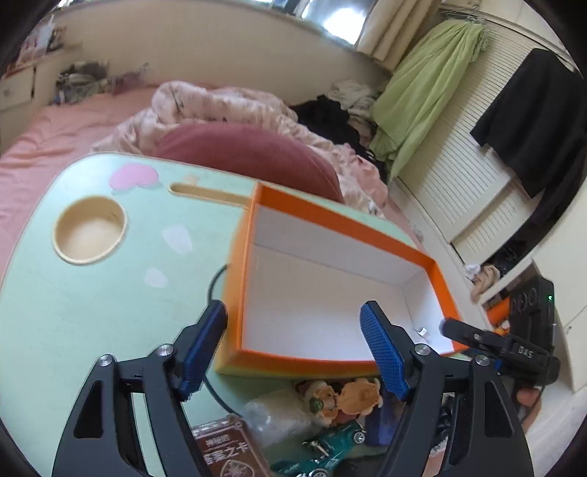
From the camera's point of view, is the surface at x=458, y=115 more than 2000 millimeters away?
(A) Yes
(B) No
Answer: (B) No
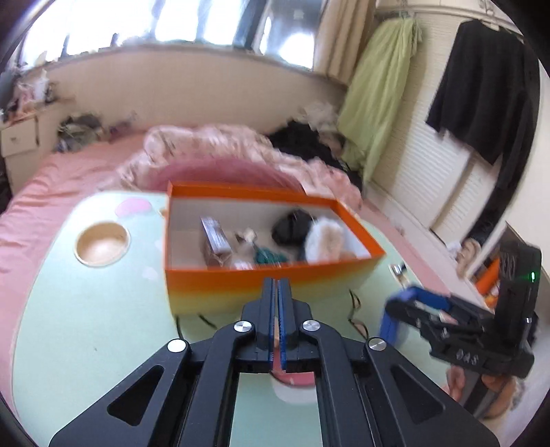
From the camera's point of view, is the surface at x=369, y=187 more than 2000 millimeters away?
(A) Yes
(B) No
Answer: (B) No
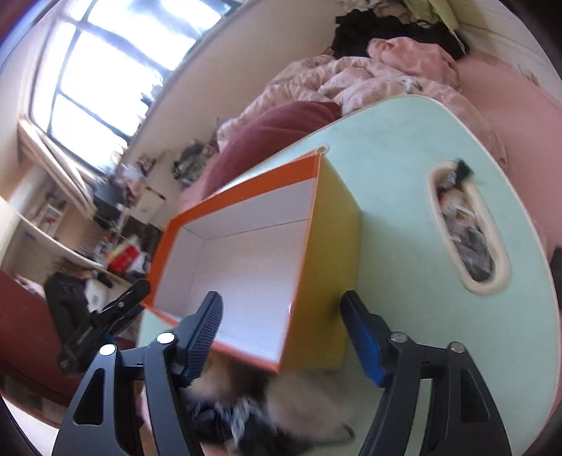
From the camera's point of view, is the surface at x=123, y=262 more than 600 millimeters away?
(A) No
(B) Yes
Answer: (B) Yes
